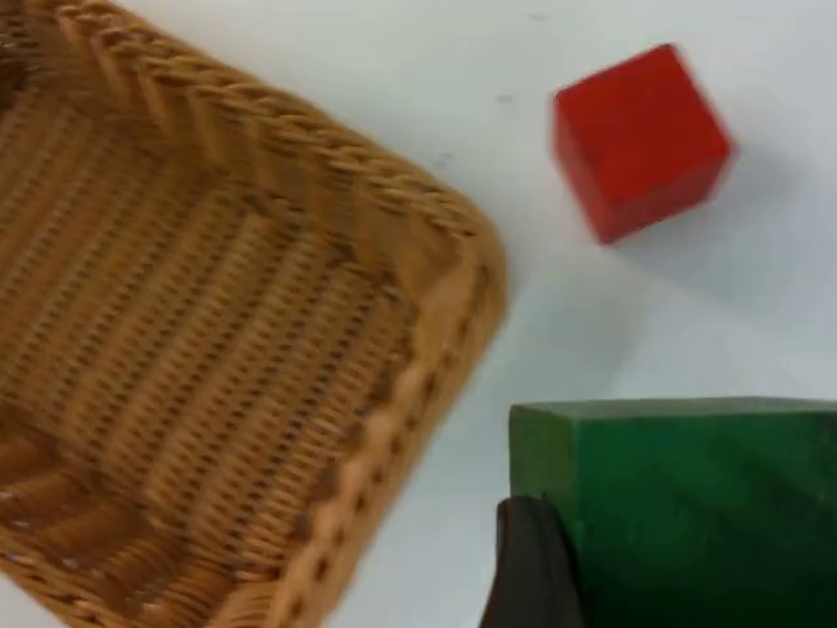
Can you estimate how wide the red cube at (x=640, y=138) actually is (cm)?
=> Maybe 6.1 centimetres.
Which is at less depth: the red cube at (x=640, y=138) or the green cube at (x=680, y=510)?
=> The green cube sits closer.
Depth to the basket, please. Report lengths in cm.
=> Roughly 31.1 centimetres from the viewpoint.
